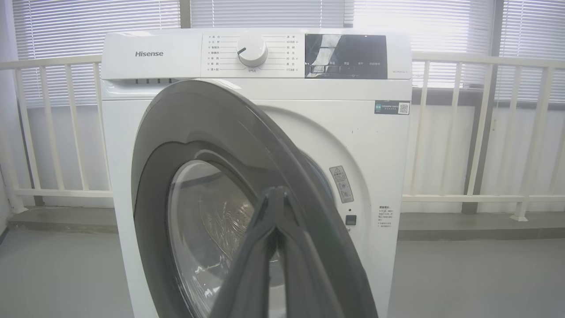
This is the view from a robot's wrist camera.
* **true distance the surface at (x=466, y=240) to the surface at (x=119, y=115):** 61.5 inches
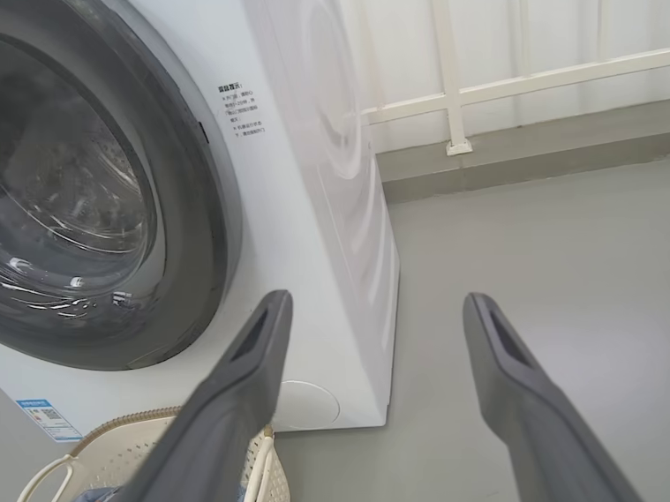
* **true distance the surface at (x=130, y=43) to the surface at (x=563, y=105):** 46.9 inches
